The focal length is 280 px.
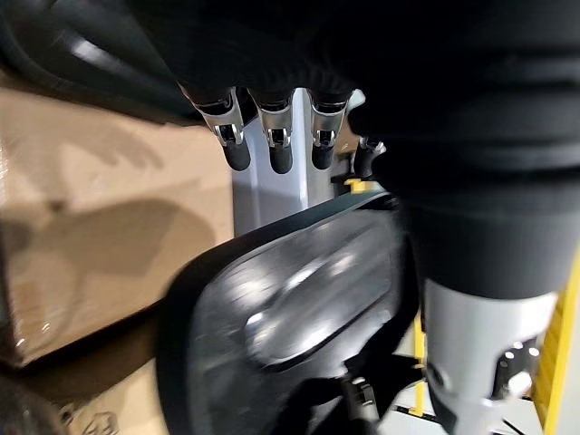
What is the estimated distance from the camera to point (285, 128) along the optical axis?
17.0 centimetres

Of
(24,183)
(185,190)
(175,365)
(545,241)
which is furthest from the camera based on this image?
(185,190)

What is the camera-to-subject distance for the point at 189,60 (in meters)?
0.086

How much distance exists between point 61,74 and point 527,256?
348 millimetres

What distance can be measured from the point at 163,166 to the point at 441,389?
36.4 centimetres

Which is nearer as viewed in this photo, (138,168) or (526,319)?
(526,319)

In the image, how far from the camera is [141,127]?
1.074ft

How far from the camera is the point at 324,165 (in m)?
0.200

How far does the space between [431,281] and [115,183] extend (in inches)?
13.22

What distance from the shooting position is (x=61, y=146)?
26.6 centimetres

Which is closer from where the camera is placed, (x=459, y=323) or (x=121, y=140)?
(x=459, y=323)

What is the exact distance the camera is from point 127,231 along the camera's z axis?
1.071 ft

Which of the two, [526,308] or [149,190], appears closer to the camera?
[526,308]

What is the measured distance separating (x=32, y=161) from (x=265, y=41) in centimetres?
28.4

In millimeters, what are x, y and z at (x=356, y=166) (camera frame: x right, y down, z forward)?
(38, -43, 178)

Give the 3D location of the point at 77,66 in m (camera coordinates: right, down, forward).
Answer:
(-0.197, -0.151, 0.254)

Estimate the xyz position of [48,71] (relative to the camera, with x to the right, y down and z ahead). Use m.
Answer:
(-0.211, -0.139, 0.240)

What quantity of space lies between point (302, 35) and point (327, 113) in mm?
86

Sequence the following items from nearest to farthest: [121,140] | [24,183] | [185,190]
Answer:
[24,183]
[121,140]
[185,190]

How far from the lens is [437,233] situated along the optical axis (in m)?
0.072

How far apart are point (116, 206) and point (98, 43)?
15.5 cm

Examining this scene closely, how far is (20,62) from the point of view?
0.742 ft

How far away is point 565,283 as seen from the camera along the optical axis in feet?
0.226
